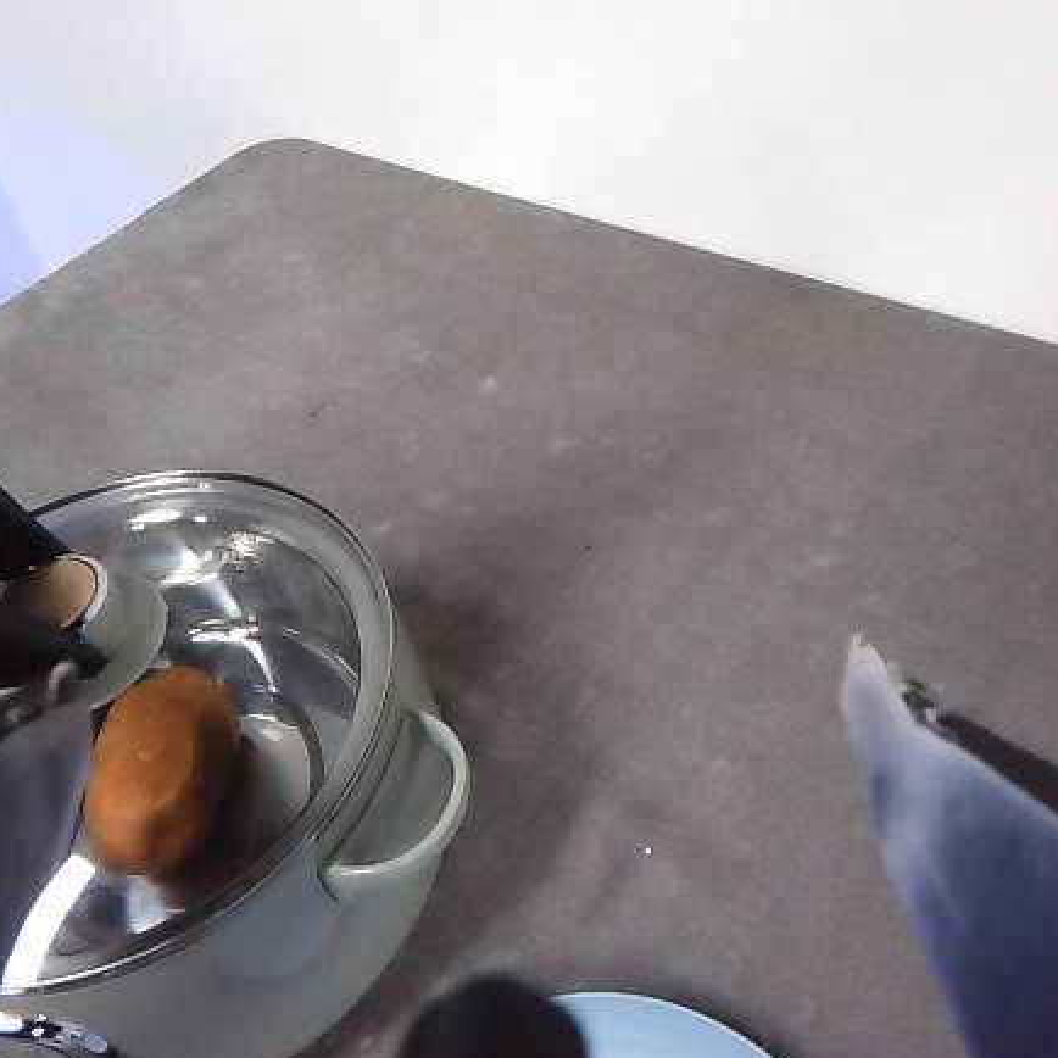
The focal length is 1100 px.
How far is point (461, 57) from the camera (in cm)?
84.1
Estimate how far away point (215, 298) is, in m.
0.864
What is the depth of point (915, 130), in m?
0.653
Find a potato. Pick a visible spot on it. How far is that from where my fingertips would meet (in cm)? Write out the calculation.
Where the fingertips would meet: at (476, 696), depth ≈ 13.4 cm
Potato: at (164, 769), depth ≈ 45.1 cm
Forward = object depth - fingertip depth = 45.1 - 13.4 = 31.7 cm
Right of the fingertips ≈ -12.8 cm
Down from the fingertips ≈ 9.1 cm
Straight-line distance = sqrt(forward^2 + right^2 + down^2) = sqrt(31.7^2 + (-12.8)^2 + 9.1^2) = 35.4 cm
